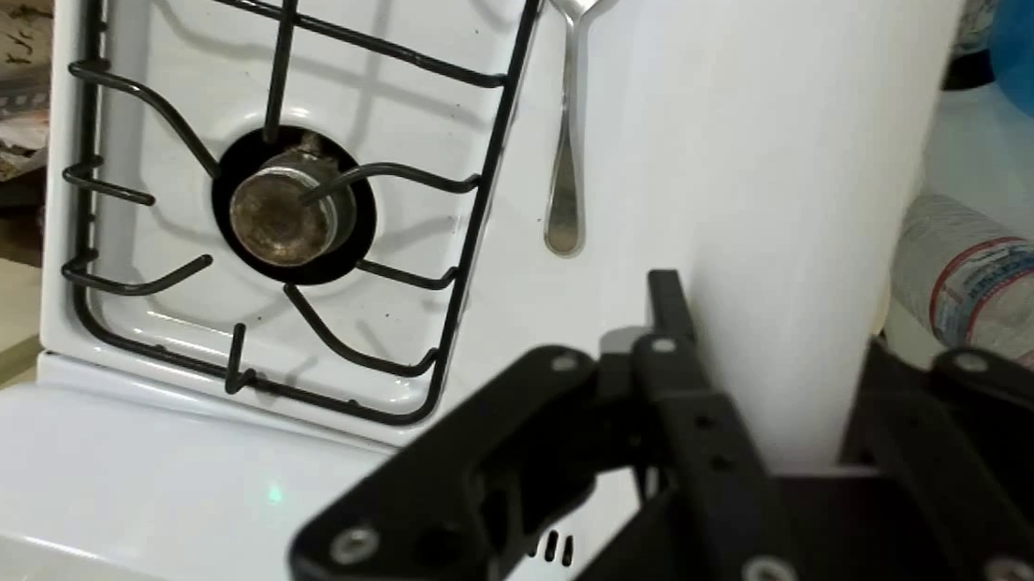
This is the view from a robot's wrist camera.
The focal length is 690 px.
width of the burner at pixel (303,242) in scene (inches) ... 4
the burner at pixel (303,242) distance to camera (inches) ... 16
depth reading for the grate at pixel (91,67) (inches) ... 15
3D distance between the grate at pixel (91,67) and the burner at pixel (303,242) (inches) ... 6
